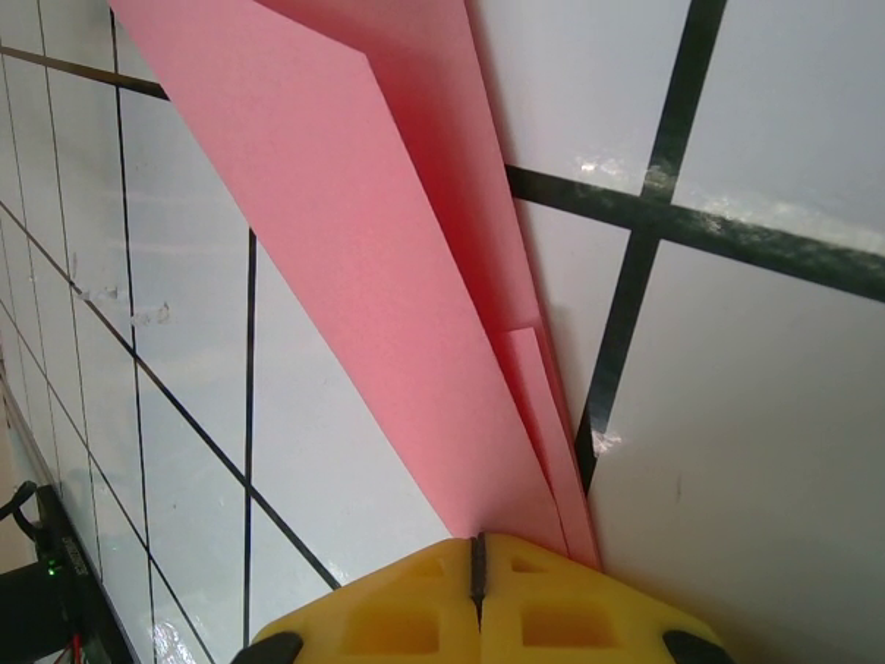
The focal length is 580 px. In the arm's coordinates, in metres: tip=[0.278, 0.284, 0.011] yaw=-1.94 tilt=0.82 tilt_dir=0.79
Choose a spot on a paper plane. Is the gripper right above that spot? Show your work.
Paper plane: at (396, 266)
Spot straight below the gripper: (498, 562)
Gap right in the image ≈ -0.010 m
Gap up in the image ≈ 0.049 m
Image right, in the arm's axes = (cos(yaw), sin(yaw)) = (cos(-1.94), sin(-1.94)) = (-0.361, -0.933)
Image up, in the arm's axes = (-sin(yaw), cos(yaw)) = (0.933, -0.361)
Move = gap right × image right + gap up × image up = -0.010 × (-0.361, -0.933) + 0.049 × (0.933, -0.361) = (0.049, -0.008) m
Goal = tip + move = (0.278, 0.284) + (0.049, -0.008) = (0.327, 0.276) m
Length of the move = √(0.049² + (-0.008)²) = 0.050 m
Lined up (within 0.02 m)? 0.050 ≥ 0.02, so no
